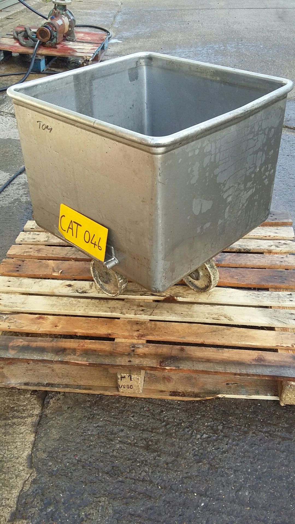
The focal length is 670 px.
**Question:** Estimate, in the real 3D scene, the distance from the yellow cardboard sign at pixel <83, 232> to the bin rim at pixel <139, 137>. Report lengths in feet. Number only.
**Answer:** 1.7

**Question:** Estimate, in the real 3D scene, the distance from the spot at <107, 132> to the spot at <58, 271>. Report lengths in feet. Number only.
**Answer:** 2.9

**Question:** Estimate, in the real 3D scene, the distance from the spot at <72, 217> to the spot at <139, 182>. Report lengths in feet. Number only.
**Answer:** 1.4

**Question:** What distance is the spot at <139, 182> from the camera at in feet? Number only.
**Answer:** 6.5

